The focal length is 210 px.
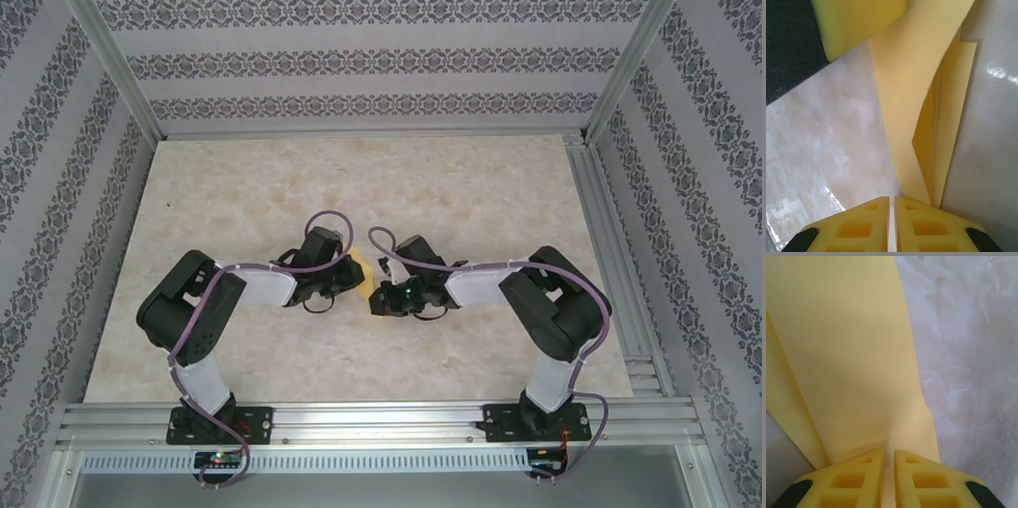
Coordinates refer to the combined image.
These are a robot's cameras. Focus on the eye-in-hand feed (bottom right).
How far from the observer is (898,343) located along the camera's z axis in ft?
0.310

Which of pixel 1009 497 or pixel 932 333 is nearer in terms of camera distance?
pixel 932 333

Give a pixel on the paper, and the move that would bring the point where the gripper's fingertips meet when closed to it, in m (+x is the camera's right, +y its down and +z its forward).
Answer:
[843,350], offset (-0.017, -0.047, -0.015)

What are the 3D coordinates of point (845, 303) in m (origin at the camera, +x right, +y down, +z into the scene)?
(-0.017, -0.029, 0.077)

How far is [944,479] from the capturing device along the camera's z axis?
6.8 cm

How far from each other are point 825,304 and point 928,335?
0.182 ft

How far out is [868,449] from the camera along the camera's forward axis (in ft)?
0.292

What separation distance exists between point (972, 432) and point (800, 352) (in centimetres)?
12.2

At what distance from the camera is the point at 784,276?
2.48 inches

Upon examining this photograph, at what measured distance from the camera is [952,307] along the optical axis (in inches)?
4.64

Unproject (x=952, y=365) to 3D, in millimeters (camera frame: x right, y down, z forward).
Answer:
(36, -10, 122)

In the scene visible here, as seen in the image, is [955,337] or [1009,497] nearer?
[955,337]

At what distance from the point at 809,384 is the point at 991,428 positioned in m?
0.142

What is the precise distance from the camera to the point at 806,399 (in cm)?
7.1

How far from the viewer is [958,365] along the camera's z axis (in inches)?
4.95

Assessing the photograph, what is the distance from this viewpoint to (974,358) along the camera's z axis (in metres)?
0.136

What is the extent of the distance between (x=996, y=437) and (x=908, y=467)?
0.122 meters

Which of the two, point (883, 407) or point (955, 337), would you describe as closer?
point (883, 407)
